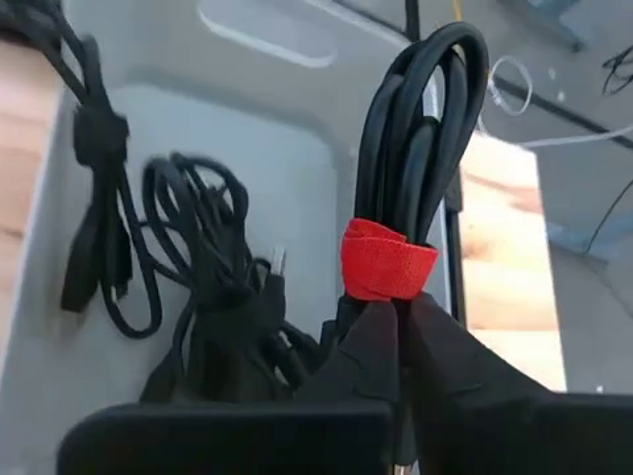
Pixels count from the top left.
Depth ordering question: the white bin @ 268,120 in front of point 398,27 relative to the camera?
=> yes
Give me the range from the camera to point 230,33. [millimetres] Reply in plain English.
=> In camera coordinates, point 230,33 has a depth of 188 mm.
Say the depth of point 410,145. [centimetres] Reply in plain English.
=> The depth of point 410,145 is 10.8 cm.
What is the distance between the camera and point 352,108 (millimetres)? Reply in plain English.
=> Relative to the camera, point 352,108 sits at a depth of 221 mm.
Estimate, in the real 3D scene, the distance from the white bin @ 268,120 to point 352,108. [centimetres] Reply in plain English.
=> The Euclidean distance from the white bin @ 268,120 to point 352,108 measures 4.8 cm.
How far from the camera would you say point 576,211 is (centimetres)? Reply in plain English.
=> Seen from the camera, point 576,211 lies at a depth of 167.0 cm.
